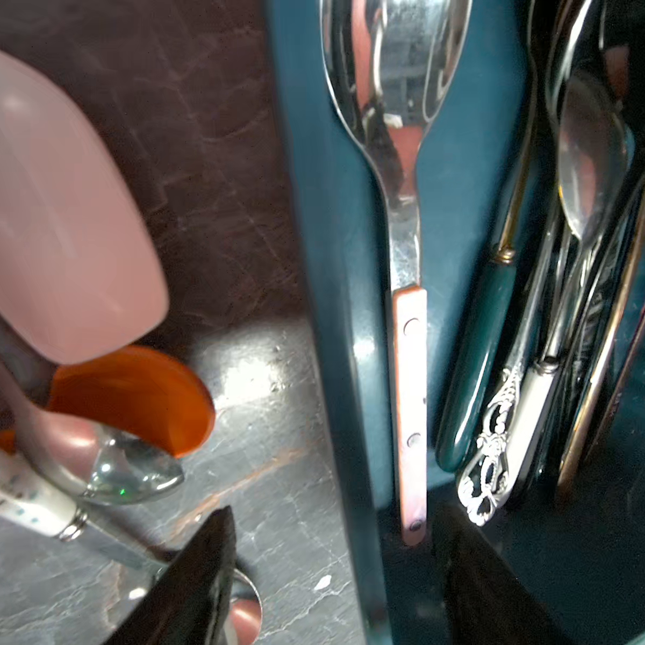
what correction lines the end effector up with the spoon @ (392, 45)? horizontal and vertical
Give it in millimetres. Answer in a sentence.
To center the spoon @ (392, 45) on the tool axis, the gripper moves 13 mm right and 104 mm up.
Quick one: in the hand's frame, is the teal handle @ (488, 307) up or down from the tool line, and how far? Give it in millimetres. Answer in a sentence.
In gripper coordinates, the vertical correction needed to align with the teal handle @ (488, 307) is 33 mm up.
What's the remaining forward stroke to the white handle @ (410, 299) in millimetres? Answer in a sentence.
Looking down the gripper's axis, the fingertips are behind the white handle @ (410, 299) by 45 mm.
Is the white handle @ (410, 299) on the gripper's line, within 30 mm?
Nope.
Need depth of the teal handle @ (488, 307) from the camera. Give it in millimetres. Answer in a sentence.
From the viewpoint of this photo, the teal handle @ (488, 307) is 130 mm away.
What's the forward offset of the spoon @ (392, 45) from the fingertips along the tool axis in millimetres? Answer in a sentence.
Projected onto the approach axis, the distance from the fingertips to the spoon @ (392, 45) comes to 42 mm.
